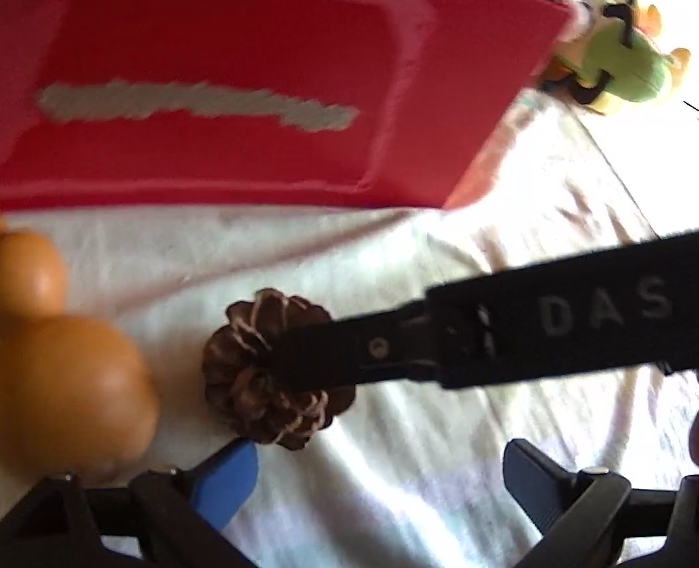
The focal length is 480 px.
Quick one: depth of the green plush toy at pixel (624, 70)? (Unit: mm)
Answer:
302
Pixel (189, 326) vs pixel (626, 230), which is nearer the lens?
Answer:
pixel (189, 326)
How far does the camera sit from pixel (406, 179)? (Unit: mm)
Answer:
222
When you look at this picture and think about how far things are from the camera, which would you say is nearer, pixel (417, 457) or pixel (591, 380)?
Answer:
pixel (417, 457)
Compute the norm of the vector from pixel (591, 380) to the green plush toy at pixel (624, 70). (Unit: mm)
Answer:
248
